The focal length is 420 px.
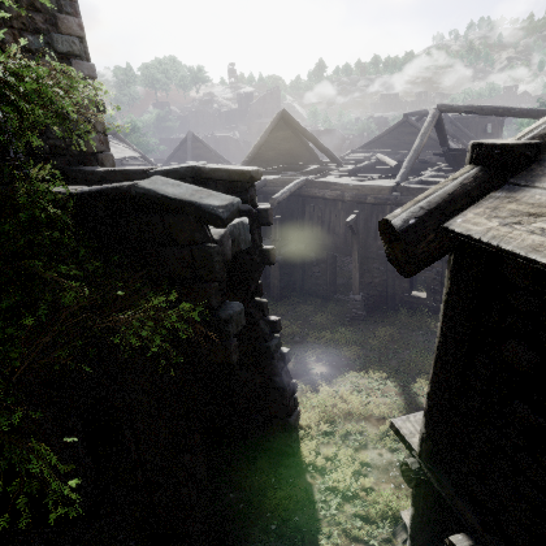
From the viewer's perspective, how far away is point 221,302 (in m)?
5.76

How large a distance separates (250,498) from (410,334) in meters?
10.0

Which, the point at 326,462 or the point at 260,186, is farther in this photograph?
the point at 260,186

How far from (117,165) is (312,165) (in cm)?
1620

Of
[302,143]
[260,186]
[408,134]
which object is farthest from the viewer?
[408,134]

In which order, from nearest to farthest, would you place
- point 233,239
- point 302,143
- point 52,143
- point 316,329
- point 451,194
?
point 451,194
point 233,239
point 52,143
point 316,329
point 302,143

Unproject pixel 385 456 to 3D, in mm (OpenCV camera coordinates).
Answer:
(2944, 4788, 10385)

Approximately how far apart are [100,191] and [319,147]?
71.3ft

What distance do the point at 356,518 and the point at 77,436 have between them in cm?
588

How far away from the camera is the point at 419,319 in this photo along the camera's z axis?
17.7 m

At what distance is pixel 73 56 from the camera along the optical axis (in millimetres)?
10385

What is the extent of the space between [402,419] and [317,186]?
15.6 meters

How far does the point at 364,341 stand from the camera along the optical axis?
16114mm

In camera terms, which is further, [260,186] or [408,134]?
[408,134]

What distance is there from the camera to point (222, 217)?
501cm

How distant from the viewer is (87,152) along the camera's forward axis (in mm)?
10776

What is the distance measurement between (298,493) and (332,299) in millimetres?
11734

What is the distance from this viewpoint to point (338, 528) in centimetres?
816

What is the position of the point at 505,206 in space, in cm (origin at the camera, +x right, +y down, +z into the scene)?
(163, -47, 282)

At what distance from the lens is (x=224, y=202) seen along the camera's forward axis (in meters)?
5.18

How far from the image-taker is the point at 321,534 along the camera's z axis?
7.95m

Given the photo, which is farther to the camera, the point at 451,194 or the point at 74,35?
the point at 74,35

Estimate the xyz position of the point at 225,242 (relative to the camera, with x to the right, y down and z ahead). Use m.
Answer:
(-0.64, -0.42, 5.86)
